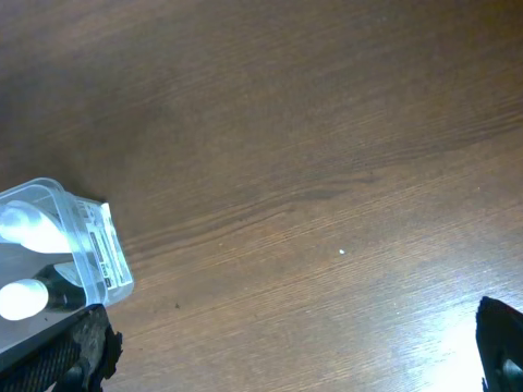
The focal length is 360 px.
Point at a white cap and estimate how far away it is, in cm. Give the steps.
Position in the image: (24, 295)
Opposite edges: (16, 281), (28, 317)
Apparent size = √((28 − 16)² + (317 − 281)²) = 38 px
True size ≈ 3.1 cm
Depth = focal length × true size ÷ apparent size = 360 × 3.1 ÷ 38 = 29.4 cm
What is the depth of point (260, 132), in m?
0.404
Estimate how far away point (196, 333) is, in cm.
38.3
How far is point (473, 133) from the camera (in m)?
0.392
